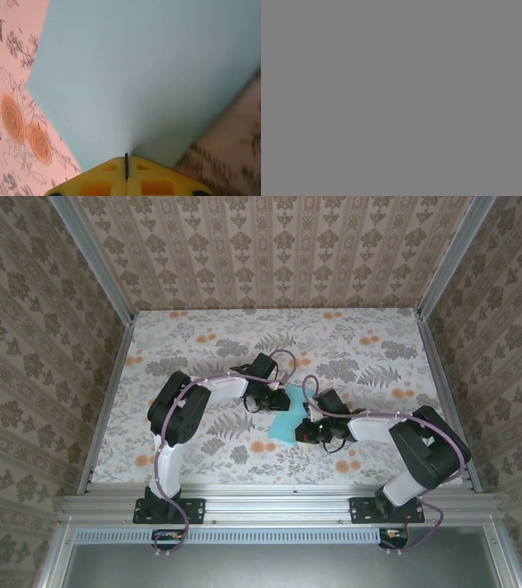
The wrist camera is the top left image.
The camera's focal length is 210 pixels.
Who's farther from the camera here, the surface at (x=176, y=84) or the surface at (x=26, y=59)?
The surface at (x=26, y=59).

Who's farther from the camera here, the surface at (x=238, y=121) or the surface at (x=79, y=59)?
The surface at (x=79, y=59).

how far away is the surface at (x=176, y=84) from the surface at (x=231, y=139)
Spell it out.
Twenty-five millimetres.

how far away is the surface at (x=187, y=34) from the camera in this shot
Spell it out.
Sixty-eight millimetres.

depth from camera for the surface at (x=247, y=116)
Spell it out.
Sixty-three millimetres.

How far does the surface at (x=231, y=139) lie from the point of view of this shot? Spell it out.
Sixty-seven millimetres.

Give the 3D distance separating the surface at (x=238, y=121) and the surface at (x=26, y=59). Spell it out.
One hundred twenty-seven millimetres.

